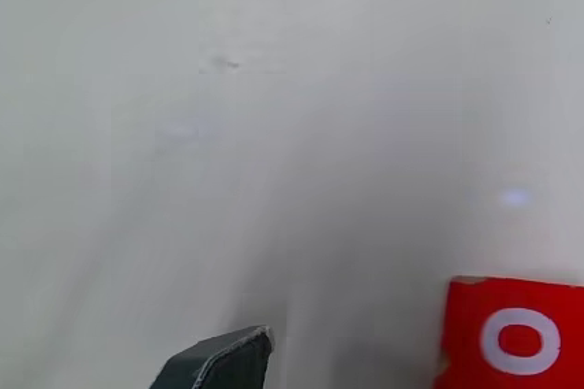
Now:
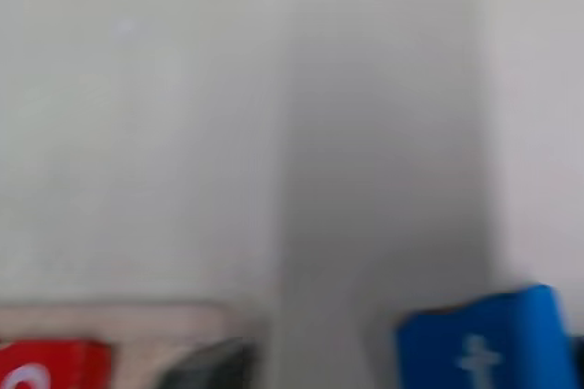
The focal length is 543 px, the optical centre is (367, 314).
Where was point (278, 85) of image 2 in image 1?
[278, 307]
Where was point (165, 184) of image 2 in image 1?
[108, 363]
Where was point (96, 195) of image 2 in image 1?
[25, 336]
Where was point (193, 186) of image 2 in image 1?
[139, 383]
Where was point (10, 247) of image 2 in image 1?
out of view
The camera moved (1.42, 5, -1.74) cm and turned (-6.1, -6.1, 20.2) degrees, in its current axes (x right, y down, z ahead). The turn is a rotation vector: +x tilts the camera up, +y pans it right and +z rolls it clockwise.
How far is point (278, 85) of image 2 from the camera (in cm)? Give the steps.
Same point in image 1: (278, 307)
Lens distortion: small
Without the rotation = (278, 307) rotated by (6.1, 6.1, -20.2) degrees = (328, 271)
Shift in y = 271 - 85 = 186 px
Pixels from centre = 271 - 314 = -43 px
Depth = (focal length * move down - pixels from centre * move ahead) / shift = (543 * 5 - (-43) * (-1.74)) / 186 = (2715 - 74.82) / 186 = 2640.18 / 186 = 14.2 cm
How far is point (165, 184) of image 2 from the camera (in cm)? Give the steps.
Same point in image 1: (108, 363)
Lens distortion: small
Without the rotation = (108, 363) rotated by (6.1, 6.1, -20.2) degrees = (198, 377)
Shift in y = 377 - 184 = 193 px
Pixels from centre = 377 - 314 = 63 px
Depth = (focal length * move down - pixels from centre * move ahead) / shift = (543 * 5 - 63 * (-1.74)) / 193 = (2715 - (-109.62)) / 193 = 2824.62 / 193 = 14.6 cm
